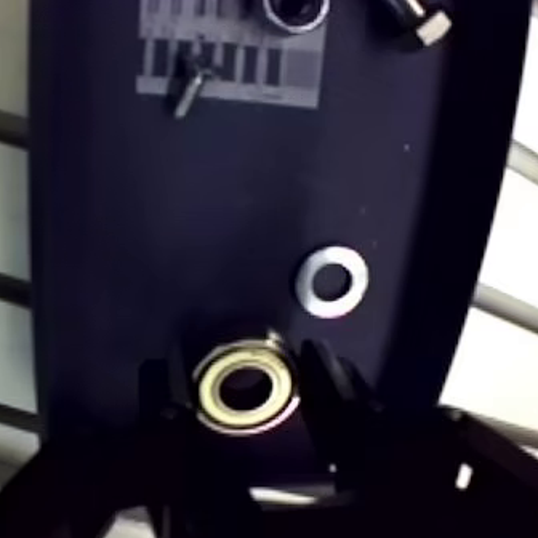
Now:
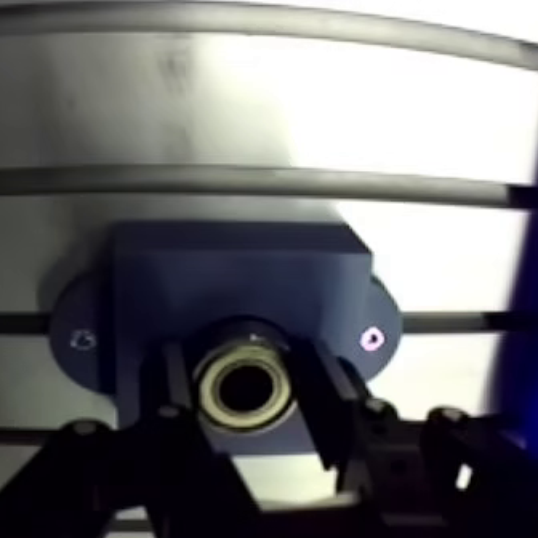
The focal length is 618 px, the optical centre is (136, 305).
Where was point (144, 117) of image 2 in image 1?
out of view
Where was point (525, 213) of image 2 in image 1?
out of view
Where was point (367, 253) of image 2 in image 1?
out of view
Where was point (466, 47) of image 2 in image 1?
out of view
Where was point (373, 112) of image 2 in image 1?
out of view
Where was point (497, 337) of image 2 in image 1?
out of view
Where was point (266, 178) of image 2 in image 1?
out of view
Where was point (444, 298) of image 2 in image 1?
out of view
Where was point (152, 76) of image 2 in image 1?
out of view
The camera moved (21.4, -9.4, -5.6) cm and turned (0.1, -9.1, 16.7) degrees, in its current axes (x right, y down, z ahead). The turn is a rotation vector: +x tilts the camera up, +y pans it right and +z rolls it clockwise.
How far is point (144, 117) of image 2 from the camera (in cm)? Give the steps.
In image 1: out of view, so can't triangulate
Estimated depth ≈ 17.4 cm
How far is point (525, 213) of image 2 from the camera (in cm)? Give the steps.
In image 1: out of view, so can't triangulate
Estimated depth ≈ 18.5 cm
